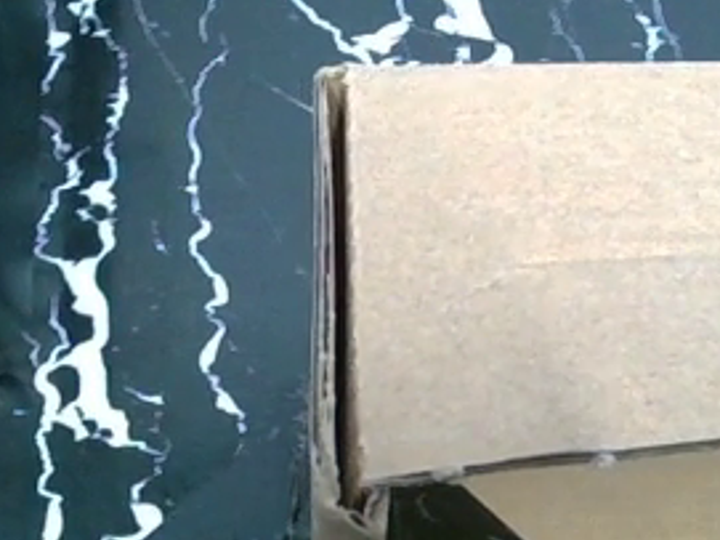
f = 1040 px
Query: does the surface at (506, 3) sit closer to the lens than the surface at (492, 115) does
Write 1 for yes and 0 for no.
Result: 0
Query: Distance from the surface at (341, 285) to the surface at (176, 408)? Report lengths in cm.
Result: approximately 20.0 cm
Query: For the surface at (176, 408) and the surface at (437, 14), whose distance to the camera is larger?
Result: the surface at (437, 14)
Query: Let me know the depth of the surface at (75, 142). Report lengths in cm.
Result: approximately 33.6 cm
Query: How far is the surface at (341, 285) from me, looking through this camera? Report lengths in cm.
Result: approximately 9.7 cm
Query: Find the depth of the surface at (14, 83). Report lengths in cm.
Result: approximately 29.8 cm
